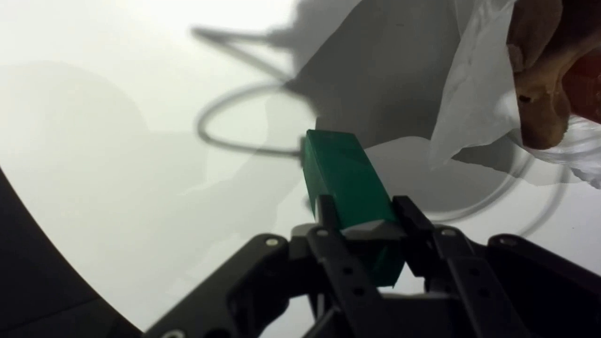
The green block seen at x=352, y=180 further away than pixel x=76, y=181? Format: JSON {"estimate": false}
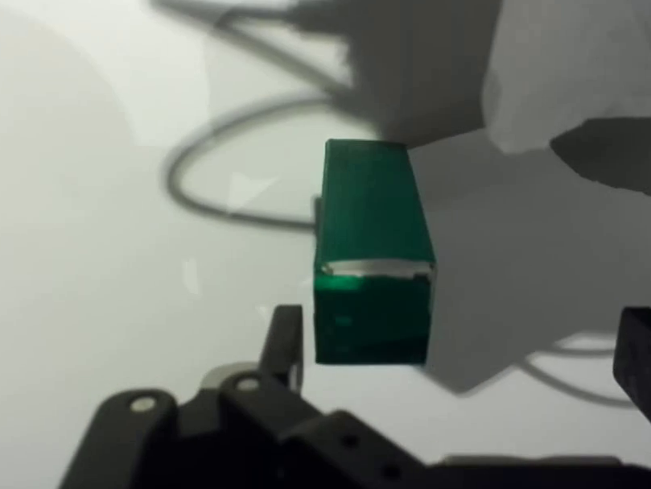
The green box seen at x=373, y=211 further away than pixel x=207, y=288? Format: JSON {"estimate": false}
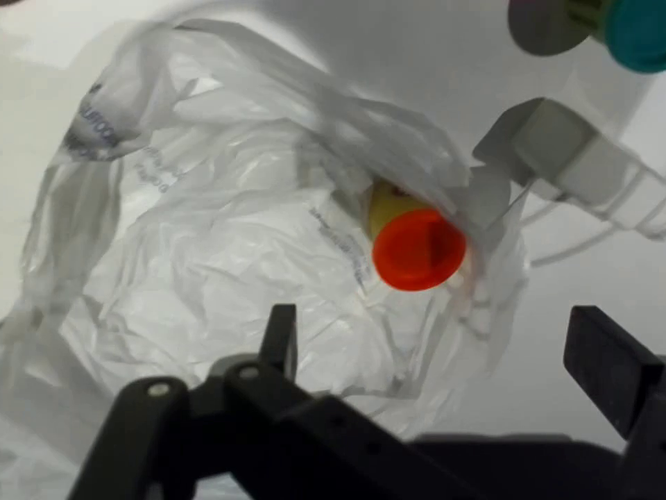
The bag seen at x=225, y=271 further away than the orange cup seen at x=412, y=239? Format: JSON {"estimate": true}
